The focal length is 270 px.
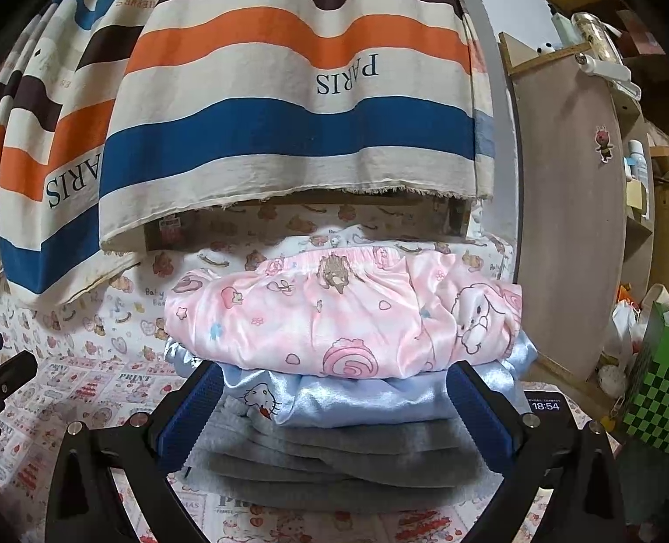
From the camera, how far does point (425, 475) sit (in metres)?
0.123

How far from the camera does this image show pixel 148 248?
0.287m

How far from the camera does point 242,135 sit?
0.231 metres

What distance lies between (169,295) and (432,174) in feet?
0.951

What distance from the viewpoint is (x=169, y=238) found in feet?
1.062

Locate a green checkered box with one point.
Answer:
(660, 392)

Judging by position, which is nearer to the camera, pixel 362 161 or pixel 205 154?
pixel 205 154

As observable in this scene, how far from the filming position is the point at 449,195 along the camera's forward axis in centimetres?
29.7

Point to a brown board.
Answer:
(568, 234)

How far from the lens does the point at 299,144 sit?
0.959ft

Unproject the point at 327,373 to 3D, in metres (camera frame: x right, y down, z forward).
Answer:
(-0.004, 0.055, 0.139)

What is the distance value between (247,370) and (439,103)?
33.9 cm

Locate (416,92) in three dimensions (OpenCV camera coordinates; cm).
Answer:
(9.6, -21.4, 25.7)

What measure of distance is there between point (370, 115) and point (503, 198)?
286mm

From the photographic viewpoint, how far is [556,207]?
11.66 inches

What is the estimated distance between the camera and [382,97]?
264 millimetres

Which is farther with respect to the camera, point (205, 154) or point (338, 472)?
point (205, 154)

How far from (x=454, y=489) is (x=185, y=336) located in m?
0.209

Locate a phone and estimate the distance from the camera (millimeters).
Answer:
(546,405), 200 millimeters

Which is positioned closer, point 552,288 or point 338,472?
point 338,472
